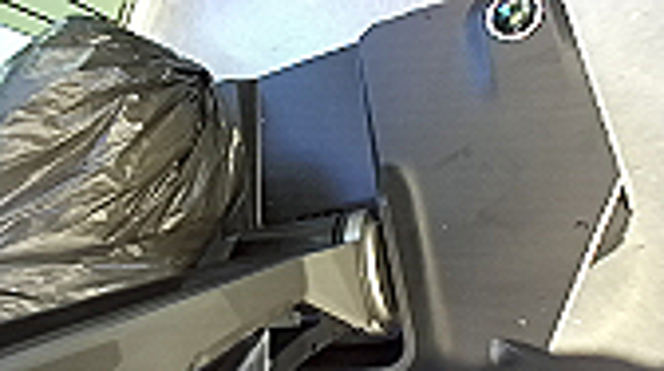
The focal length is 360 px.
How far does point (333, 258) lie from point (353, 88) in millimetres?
285

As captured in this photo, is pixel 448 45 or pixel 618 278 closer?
pixel 448 45

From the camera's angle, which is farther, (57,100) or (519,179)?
(519,179)

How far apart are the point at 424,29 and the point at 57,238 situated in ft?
1.359

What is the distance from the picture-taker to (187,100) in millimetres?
269

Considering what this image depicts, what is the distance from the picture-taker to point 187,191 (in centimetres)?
30.5

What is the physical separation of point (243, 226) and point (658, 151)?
50.9cm

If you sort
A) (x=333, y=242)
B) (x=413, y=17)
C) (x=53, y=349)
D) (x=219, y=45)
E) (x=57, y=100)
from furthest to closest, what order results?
(x=219, y=45) → (x=413, y=17) → (x=333, y=242) → (x=57, y=100) → (x=53, y=349)

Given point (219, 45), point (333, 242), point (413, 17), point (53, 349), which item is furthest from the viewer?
point (219, 45)

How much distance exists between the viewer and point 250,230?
482 mm

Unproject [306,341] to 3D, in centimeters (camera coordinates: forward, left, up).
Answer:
(26.1, 1.8, -11.4)

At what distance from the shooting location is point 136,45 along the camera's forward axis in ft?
0.933

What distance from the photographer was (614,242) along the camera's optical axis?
0.350 meters

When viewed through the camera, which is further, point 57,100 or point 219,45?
point 219,45

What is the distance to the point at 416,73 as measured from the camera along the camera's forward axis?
0.421 metres

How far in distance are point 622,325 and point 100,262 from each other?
690 millimetres

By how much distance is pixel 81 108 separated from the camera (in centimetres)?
25.7

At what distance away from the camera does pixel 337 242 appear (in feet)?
1.074

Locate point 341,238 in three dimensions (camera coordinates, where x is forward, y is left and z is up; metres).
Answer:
(0.337, -0.010, -0.051)

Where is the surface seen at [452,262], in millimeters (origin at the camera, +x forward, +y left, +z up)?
(374, -127, -81)

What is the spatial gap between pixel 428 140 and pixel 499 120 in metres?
0.076

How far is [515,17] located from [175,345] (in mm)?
425

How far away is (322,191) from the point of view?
1.596ft
